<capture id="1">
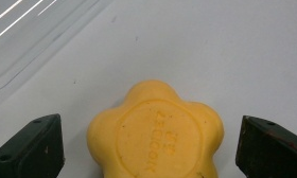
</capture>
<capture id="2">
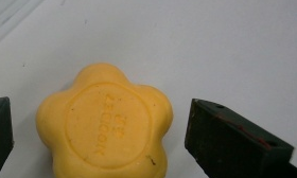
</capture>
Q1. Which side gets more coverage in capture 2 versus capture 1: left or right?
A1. Right

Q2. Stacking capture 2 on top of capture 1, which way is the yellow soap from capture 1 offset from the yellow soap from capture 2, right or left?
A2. Right

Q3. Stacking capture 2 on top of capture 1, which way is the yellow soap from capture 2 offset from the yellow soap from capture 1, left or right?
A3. Left

